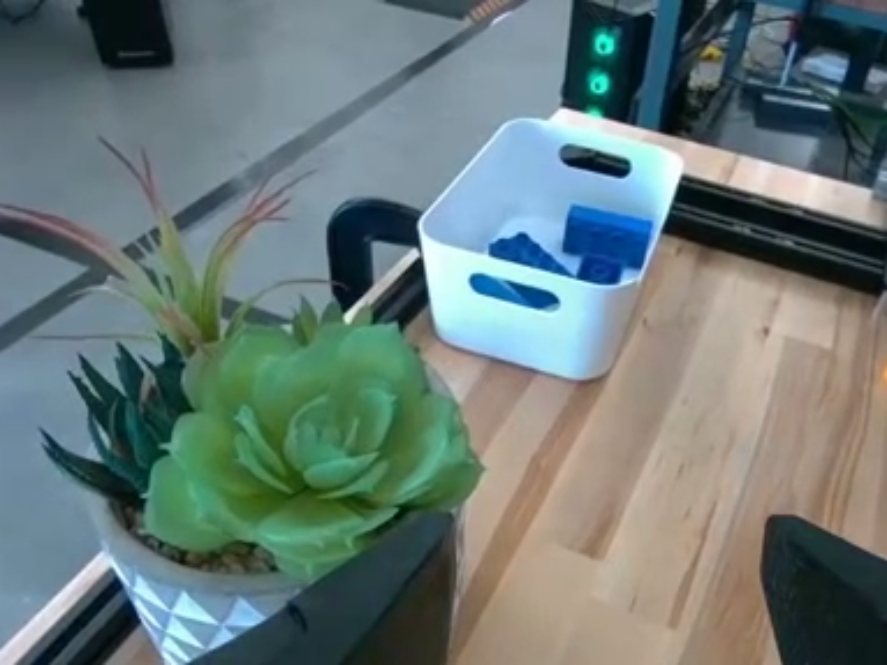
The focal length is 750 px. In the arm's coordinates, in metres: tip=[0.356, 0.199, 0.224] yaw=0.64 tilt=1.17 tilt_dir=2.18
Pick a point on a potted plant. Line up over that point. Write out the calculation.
Potted plant: pixel (279, 436)
Where the gripper would land: below the image
Error right in the image: about -0.089 m
Error up in the image: about 0.097 m
Image right, in the arm's axes = (cos(yaw), sin(yaw)) = (cos(0.64), sin(0.64)) = (0.802, 0.597)
Image up, in the arm's axes = (-sin(yaw), cos(yaw)) = (-0.597, 0.802)
Move = error right * image right + error up * image up = -0.089 * (0.802, 0.597) + 0.097 * (-0.597, 0.802) = (-0.129, 0.025) m
Target = tip + move = (0.356, 0.199) + (-0.129, 0.025) = (0.227, 0.224) m
Length of the move = sqrt((-0.129)^2 + 0.025^2) = 0.131 m
Already lined up (within 0.02 m)? 0.131 >= 0.02, so no
